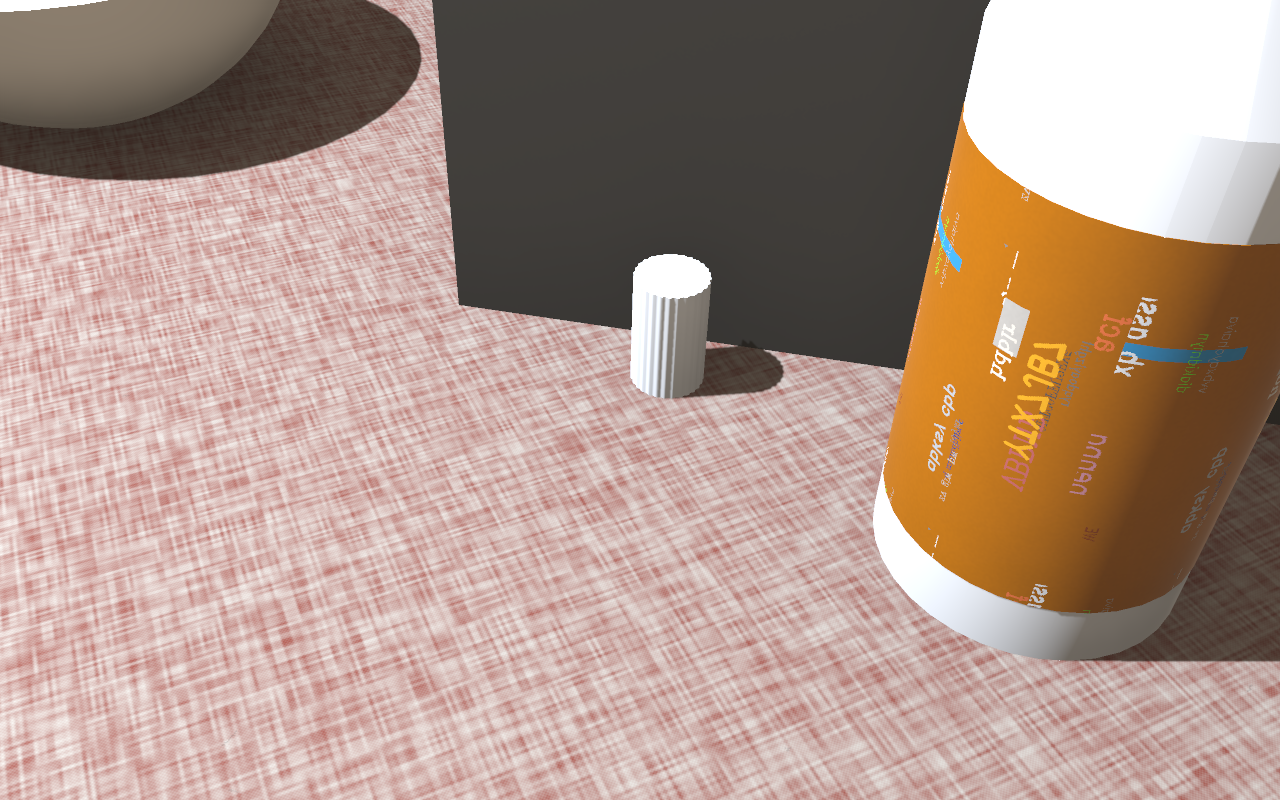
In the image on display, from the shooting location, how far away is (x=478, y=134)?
29.0 centimetres

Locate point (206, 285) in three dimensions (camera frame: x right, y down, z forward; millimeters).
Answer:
(-121, -32, 329)

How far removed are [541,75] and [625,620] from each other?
0.127m

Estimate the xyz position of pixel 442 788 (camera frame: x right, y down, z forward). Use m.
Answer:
(-0.036, 0.070, 0.213)

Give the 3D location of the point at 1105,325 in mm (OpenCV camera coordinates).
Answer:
(74, -12, 188)

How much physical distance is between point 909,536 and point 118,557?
167mm

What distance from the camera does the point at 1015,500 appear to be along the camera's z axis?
0.710ft

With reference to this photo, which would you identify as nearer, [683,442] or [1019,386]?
[1019,386]

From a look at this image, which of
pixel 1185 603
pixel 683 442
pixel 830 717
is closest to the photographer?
pixel 830 717

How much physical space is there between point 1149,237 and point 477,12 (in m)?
0.160

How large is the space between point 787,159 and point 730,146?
14 millimetres

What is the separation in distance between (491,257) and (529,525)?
84mm

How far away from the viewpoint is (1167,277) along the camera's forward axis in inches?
7.06

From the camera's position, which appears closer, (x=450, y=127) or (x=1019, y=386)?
(x=1019, y=386)

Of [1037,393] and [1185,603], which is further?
[1185,603]

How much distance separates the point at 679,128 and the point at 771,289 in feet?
0.161

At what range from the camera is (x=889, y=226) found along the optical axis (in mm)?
283

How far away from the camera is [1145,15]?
0.166m

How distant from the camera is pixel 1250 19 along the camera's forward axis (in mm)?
161

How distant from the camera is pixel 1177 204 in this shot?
0.172 metres

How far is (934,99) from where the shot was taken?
26.1cm

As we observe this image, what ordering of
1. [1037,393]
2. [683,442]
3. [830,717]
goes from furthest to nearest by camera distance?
[683,442], [830,717], [1037,393]

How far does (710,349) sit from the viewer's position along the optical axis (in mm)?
313
